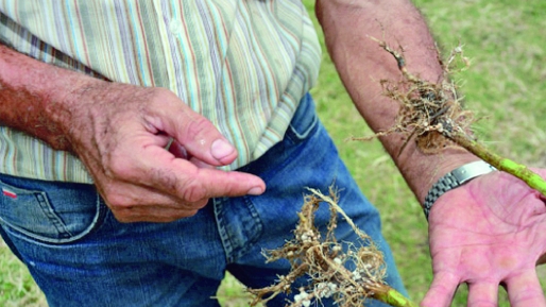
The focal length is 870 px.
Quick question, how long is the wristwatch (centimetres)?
roughly 7.1 centimetres
